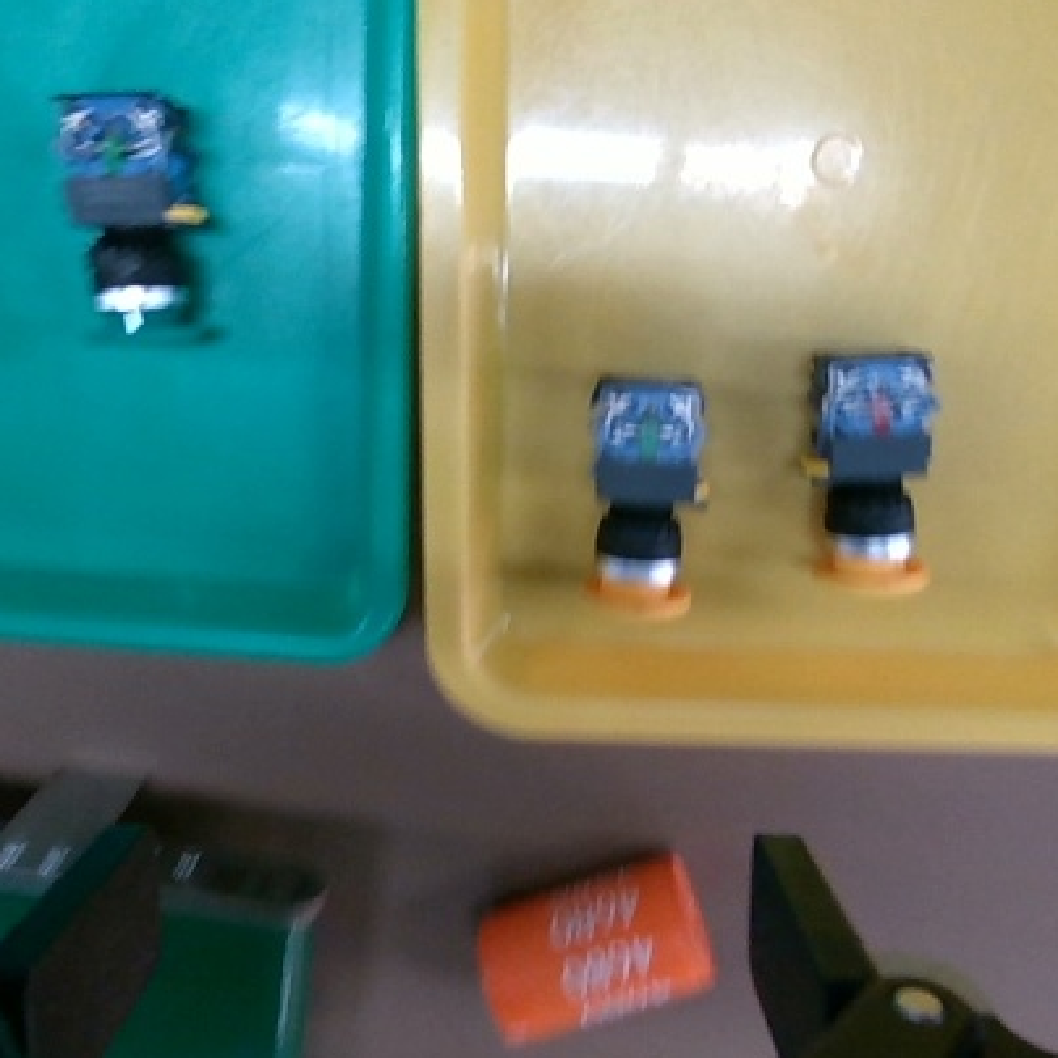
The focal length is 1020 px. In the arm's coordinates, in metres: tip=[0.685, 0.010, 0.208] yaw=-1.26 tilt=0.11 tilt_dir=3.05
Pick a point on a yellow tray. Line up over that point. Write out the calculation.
Yellow tray: pixel (766, 113)
Going straight down, the gripper lands at: (519, 533)
Error right in the image ≈ 0.081 m
Error up in the image ≈ 0.142 m
Image right, in the arm's axes = (cos(yaw), sin(yaw)) = (cos(-1.26), sin(-1.26)) = (0.306, -0.952)
Image up, in the arm's axes = (-sin(yaw), cos(yaw)) = (0.952, 0.306)
Move = error right * image right + error up * image up = 0.081 * (0.306, -0.952) + 0.142 * (0.952, 0.306) = (0.160, -0.034) m
Target = tip + move = (0.685, 0.010) + (0.160, -0.034) = (0.845, -0.024) m
Distance to move = sqrt(0.160^2 + (-0.034)^2) = 0.164 m
Lined up before the move (within 0.02 m)? 0.164 >= 0.02, so no
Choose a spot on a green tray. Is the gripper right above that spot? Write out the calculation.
Green tray: pixel (27, 475)
Going straight down, the gripper lands at: (519, 533)
Error right in the image ≈ -0.180 m
Error up in the image ≈ 0.021 m
Image right, in the arm's axes = (cos(yaw), sin(yaw)) = (cos(-1.26), sin(-1.26)) = (0.306, -0.952)
Image up, in the arm's axes = (-sin(yaw), cos(yaw)) = (0.952, 0.306)
Move = error right * image right + error up * image up = -0.180 * (0.306, -0.952) + 0.021 * (0.952, 0.306) = (-0.035, 0.178) m
Target = tip + move = (0.685, 0.010) + (-0.035, 0.178) = (0.650, 0.188) m
Distance to move = sqrt((-0.035)^2 + 0.178^2) = 0.181 m
Lined up (within 0.02 m)? 0.181 >= 0.02, so no
